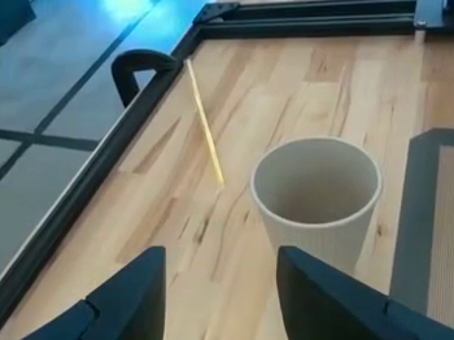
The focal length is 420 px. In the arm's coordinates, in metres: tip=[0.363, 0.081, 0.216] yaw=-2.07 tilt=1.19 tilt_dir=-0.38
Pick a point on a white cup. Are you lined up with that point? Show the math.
White cup: pixel (317, 177)
Spot straight below the gripper: below the image
Offset right in the image ≈ 0.052 m
Offset up in the image ≈ 0.175 m
Image right, in the arm's axes = (cos(yaw), sin(yaw)) = (cos(-2.07), sin(-2.07)) = (-0.479, -0.878)
Image up, in the arm's axes = (-sin(yaw), cos(yaw)) = (0.878, -0.479)
Move = offset right × image right + offset up × image up = 0.052 × (-0.479, -0.878) + 0.175 × (0.878, -0.479) = (0.129, -0.129) m
New position = tip + move = (0.363, 0.081) + (0.129, -0.129) = (0.492, -0.048) m
Length of the move = √(0.129² + (-0.129)²) = 0.182 m
Lined up (within 0.02 m)? 0.182 ≥ 0.02, so no
